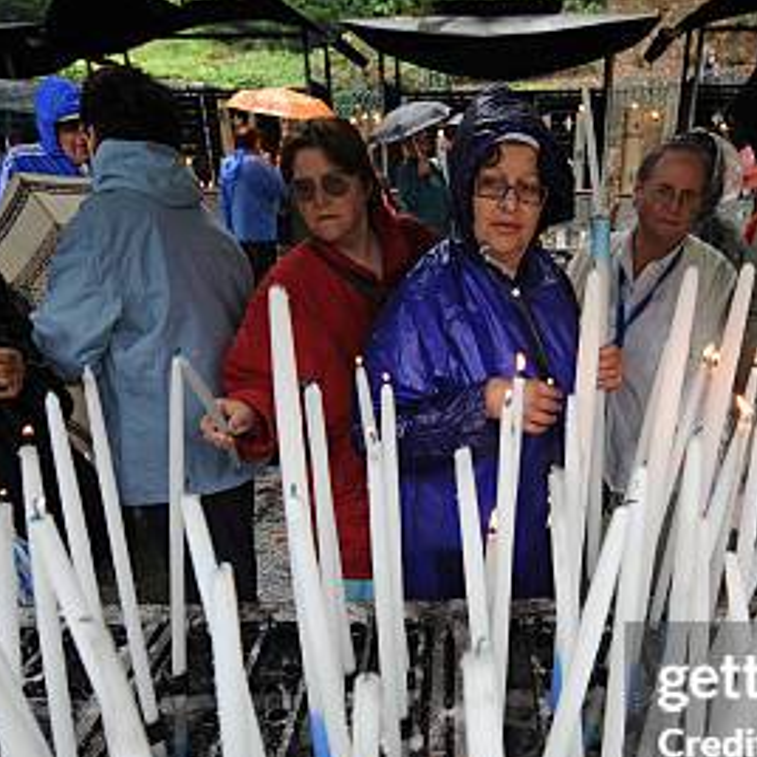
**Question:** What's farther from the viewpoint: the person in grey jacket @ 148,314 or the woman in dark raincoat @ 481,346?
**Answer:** The person in grey jacket is the more distant one.

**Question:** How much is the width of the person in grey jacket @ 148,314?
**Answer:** Just about 0.47 metres.

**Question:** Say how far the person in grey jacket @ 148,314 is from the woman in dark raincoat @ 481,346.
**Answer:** approx 0.83 metres

